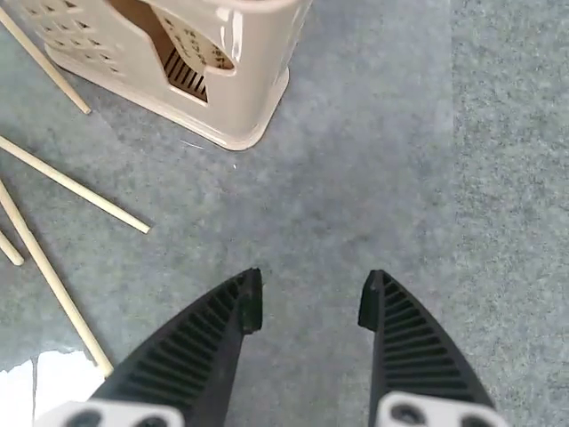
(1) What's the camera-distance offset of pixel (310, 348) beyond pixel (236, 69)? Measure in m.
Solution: 0.113 m.
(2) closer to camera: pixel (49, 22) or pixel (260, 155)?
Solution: Pixel (49, 22).
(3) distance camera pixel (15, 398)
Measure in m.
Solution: 0.230 m.
